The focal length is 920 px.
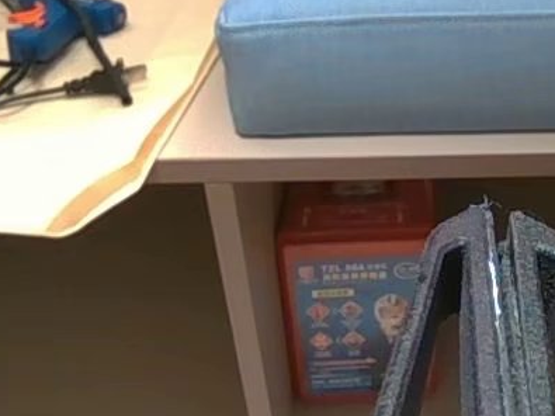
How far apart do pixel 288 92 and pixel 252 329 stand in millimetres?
194

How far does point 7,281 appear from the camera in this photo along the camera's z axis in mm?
1074

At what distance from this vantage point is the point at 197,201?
3.775ft

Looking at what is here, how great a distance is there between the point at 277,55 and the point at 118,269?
1.806ft

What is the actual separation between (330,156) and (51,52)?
23.9 centimetres

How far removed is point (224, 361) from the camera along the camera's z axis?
93.3 cm

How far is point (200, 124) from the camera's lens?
0.63m

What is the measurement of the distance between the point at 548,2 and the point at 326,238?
0.30 m

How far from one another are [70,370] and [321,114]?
0.48 meters

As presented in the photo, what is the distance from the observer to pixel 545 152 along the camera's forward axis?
0.57 metres

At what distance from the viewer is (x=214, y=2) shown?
76.8cm

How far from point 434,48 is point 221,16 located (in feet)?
0.43

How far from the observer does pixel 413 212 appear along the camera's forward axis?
2.598 ft

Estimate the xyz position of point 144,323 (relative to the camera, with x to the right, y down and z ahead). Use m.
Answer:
(-0.138, 0.124, 0.993)

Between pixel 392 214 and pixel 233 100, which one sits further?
pixel 392 214

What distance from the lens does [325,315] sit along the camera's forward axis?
81.6cm

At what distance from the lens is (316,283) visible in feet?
2.61

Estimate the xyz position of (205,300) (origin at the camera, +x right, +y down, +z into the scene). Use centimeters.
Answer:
(-7.5, 10.1, 100.8)

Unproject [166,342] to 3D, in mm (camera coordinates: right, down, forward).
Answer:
(-112, 140, 965)
